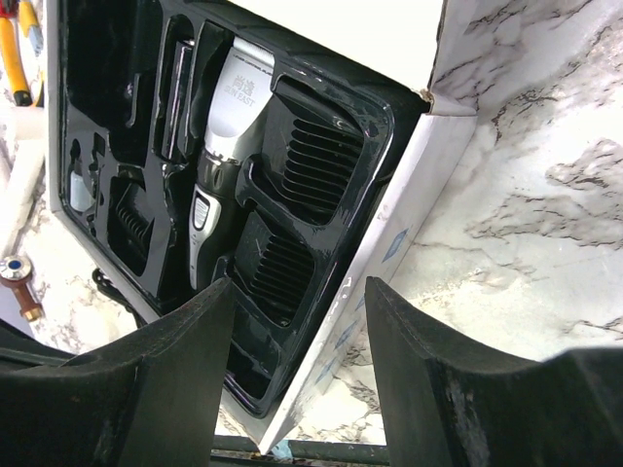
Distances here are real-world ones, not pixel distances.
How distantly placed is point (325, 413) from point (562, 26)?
25.4 cm

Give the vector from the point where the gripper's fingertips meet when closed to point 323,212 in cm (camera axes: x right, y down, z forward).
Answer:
(1.0, -3.0, 1.5)

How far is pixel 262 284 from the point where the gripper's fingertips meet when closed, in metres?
0.059

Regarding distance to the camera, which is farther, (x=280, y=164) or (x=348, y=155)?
(x=280, y=164)

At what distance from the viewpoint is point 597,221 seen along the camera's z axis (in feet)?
0.490

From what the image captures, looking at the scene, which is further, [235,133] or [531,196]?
[235,133]

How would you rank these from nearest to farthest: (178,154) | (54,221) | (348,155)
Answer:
(348,155) → (178,154) → (54,221)

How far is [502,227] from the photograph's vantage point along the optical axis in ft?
0.560

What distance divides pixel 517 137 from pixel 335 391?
19.0cm

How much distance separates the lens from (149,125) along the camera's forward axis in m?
0.271

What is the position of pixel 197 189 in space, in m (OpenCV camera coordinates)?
(-0.066, -0.026, 0.216)

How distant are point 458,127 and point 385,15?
5.1 centimetres

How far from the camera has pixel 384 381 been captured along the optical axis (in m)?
0.111

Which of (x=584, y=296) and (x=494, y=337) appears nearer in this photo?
(x=584, y=296)

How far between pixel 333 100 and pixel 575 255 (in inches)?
4.64

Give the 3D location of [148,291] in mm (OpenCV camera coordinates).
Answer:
(-119, 40, 273)

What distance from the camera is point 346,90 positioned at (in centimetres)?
14.3

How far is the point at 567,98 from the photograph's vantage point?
14.6 centimetres

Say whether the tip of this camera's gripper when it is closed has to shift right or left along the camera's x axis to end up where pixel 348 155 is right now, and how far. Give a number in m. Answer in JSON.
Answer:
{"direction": "right", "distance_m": 0.020}

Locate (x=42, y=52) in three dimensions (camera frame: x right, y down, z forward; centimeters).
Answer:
(-28.5, -19.3, 39.6)

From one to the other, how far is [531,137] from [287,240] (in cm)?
11.4

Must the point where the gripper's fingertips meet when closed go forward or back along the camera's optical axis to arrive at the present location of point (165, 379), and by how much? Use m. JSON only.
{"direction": "back", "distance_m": 0.069}

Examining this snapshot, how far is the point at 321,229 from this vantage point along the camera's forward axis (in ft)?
0.538

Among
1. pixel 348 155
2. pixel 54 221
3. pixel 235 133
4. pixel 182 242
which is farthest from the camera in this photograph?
pixel 54 221

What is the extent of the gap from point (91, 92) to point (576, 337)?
346 mm

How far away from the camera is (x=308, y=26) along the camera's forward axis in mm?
139

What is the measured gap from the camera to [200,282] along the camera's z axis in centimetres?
24.3
